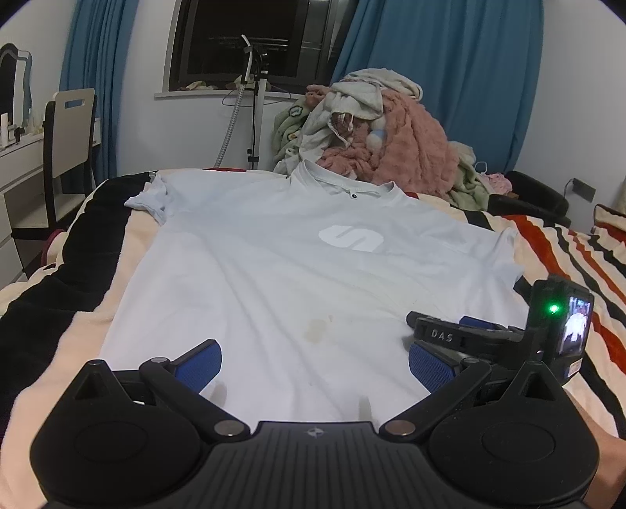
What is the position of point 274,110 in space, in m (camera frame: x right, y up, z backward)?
(-0.214, 0.880, -1.410)

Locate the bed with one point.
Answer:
(563, 251)

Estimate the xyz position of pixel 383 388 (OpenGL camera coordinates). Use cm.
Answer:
(5.8, -9.9, -22.5)

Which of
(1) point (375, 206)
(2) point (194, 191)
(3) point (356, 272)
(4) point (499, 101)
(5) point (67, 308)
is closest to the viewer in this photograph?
(5) point (67, 308)

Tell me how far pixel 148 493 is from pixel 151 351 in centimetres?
19.7

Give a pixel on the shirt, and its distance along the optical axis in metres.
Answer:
(274,281), 0.325 metres

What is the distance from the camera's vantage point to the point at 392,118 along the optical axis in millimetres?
1047

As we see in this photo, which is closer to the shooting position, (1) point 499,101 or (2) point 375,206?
(2) point 375,206

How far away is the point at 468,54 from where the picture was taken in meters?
1.27

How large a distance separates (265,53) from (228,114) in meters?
0.49

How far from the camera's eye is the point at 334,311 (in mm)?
303

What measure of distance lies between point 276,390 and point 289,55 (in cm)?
186.0

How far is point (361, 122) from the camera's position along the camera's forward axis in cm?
112.0

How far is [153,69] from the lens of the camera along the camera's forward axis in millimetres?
1224

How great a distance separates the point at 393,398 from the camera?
21.7 centimetres

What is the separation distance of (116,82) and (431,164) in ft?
5.99

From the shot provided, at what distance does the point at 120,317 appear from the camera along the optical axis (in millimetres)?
215

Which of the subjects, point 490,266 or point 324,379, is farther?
point 490,266

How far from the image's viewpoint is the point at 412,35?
1.20m
